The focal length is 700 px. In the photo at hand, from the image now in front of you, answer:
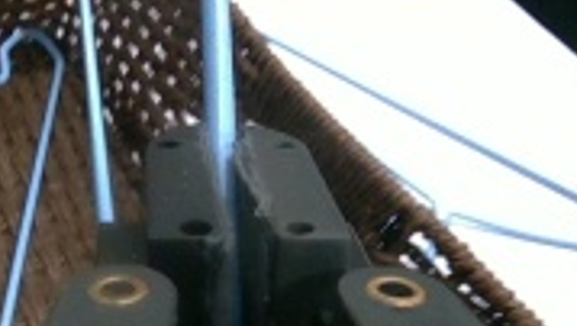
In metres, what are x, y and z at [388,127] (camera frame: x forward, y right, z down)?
(0.510, 0.066, -0.023)

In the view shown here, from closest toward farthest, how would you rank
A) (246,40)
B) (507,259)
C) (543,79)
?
(246,40), (507,259), (543,79)

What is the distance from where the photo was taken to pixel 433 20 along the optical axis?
0.672m

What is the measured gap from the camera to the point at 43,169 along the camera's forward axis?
0.336m

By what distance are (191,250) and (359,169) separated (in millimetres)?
183

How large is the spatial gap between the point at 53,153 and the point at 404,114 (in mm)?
274

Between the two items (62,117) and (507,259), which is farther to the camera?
(507,259)

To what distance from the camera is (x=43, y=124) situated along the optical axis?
352 millimetres

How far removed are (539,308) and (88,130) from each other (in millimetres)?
284

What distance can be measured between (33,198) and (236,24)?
0.123 meters

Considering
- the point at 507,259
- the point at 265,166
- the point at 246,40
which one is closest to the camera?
the point at 265,166

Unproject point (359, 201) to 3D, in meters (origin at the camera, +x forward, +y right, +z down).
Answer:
(0.268, 0.025, 0.015)

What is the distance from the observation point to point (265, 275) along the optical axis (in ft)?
0.287

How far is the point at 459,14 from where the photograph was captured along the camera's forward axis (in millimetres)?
707

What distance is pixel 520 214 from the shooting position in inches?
19.84

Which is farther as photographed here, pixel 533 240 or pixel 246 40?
pixel 533 240

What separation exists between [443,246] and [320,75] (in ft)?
0.946

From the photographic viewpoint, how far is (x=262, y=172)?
10.5 centimetres

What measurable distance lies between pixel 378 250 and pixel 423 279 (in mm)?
182

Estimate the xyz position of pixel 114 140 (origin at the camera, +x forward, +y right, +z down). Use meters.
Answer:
(0.367, -0.093, -0.012)

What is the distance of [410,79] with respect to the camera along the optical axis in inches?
22.68

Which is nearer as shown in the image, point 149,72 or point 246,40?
point 246,40

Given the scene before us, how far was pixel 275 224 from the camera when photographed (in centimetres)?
8.9
